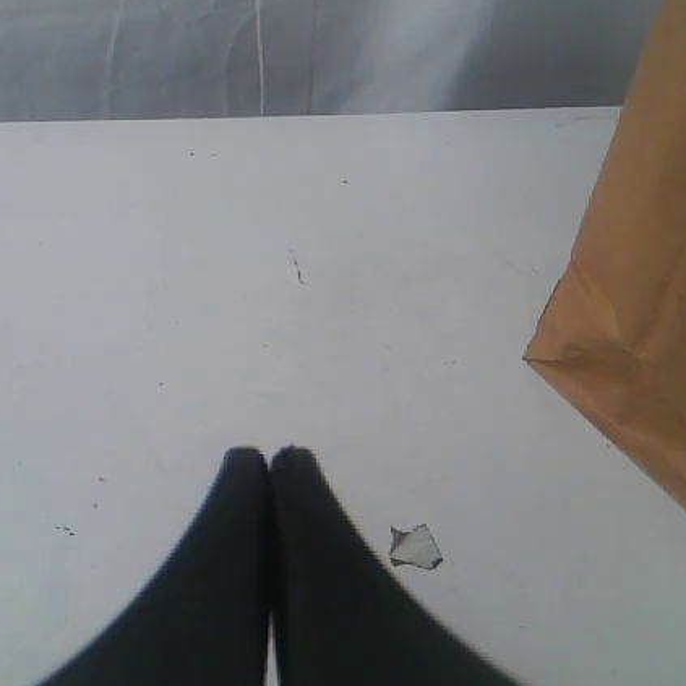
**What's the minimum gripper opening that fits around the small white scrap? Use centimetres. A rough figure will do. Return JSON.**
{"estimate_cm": 2}

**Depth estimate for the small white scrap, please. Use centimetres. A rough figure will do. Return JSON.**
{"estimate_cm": 32}

